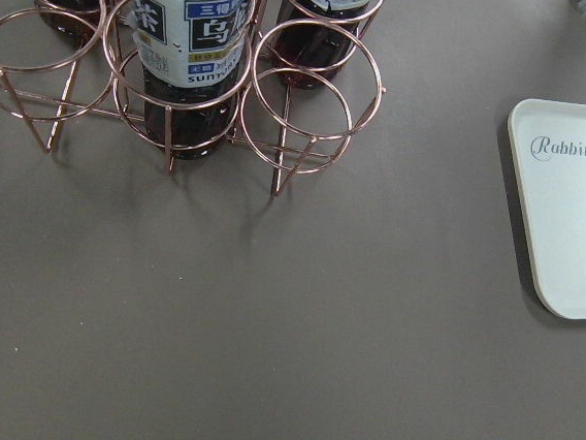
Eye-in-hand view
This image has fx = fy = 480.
At what distance from the camera does the spot at x=533, y=300 appear?
1. 1.43 m
2. 2.60 m
3. 0.79 m
4. 0.44 m
4
Is the distance from the camera to the spot at x=185, y=137 greater than the distance to the spot at x=498, y=71?
1. Yes
2. No
2
Estimate how far from the lens the spot at x=117, y=434 is.
1. 0.17 m
2. 0.33 m
2
Work out which of the spot at x=538, y=83 and the spot at x=482, y=302 is closer to the camera.
1. the spot at x=482, y=302
2. the spot at x=538, y=83
1
Would the spot at x=287, y=86 be more than 0.2 m from the camera in this shot?
1. Yes
2. No
1
Estimate how far the spot at x=287, y=86 lies from the spot at x=185, y=137 in the physical scene.
1. 0.50 m
2. 0.26 m
3. 0.13 m
4. 0.99 m
3
